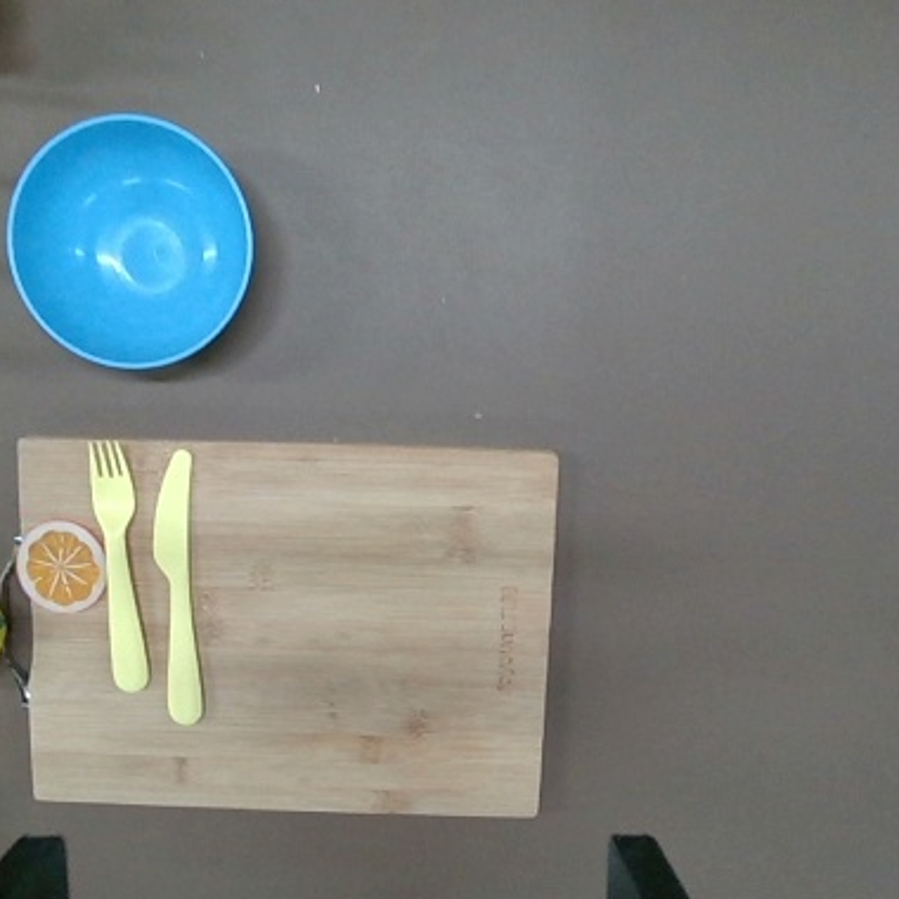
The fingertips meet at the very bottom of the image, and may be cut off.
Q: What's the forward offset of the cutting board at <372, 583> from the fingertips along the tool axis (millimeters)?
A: around 408 millimeters
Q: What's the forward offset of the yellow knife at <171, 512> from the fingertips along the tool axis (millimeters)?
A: around 403 millimeters
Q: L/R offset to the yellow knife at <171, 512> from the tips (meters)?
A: left by 0.130 meters
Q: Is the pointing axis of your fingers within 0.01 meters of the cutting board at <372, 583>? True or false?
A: false
